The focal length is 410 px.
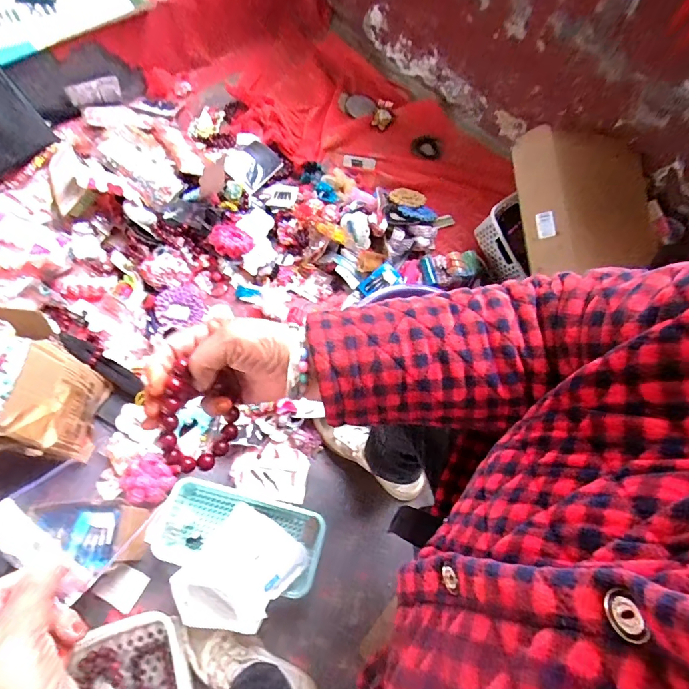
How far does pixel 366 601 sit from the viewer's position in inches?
27.52

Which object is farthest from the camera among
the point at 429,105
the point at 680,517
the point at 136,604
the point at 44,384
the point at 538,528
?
the point at 429,105

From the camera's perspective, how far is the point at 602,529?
18.4 centimetres

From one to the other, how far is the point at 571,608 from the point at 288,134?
125.2 cm

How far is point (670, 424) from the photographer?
19.4cm

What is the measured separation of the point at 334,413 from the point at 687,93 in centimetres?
97.7

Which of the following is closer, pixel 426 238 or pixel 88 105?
pixel 426 238

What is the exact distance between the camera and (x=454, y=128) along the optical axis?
1.090m

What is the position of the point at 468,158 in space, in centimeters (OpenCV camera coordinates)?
(34.7, -52.0, 115.7)

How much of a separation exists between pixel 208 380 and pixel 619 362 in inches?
10.61

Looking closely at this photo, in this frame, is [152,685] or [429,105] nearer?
[152,685]

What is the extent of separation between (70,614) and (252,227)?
0.859 m

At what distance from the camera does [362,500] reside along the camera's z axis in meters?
0.769

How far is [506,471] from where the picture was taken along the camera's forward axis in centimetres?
26.8

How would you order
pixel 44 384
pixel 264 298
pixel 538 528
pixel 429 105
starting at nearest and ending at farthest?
pixel 538 528 → pixel 44 384 → pixel 264 298 → pixel 429 105

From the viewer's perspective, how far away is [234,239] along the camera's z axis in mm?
924

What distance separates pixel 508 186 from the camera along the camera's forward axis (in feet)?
3.847

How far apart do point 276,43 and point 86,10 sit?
53.7 centimetres

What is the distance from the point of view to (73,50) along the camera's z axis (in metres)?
1.049

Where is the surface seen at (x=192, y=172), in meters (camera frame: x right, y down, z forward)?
(-0.356, -0.401, 0.968)

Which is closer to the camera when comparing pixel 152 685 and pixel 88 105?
pixel 152 685

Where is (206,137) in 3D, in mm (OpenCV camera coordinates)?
(-382, -574, 1149)

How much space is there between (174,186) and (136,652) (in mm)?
902
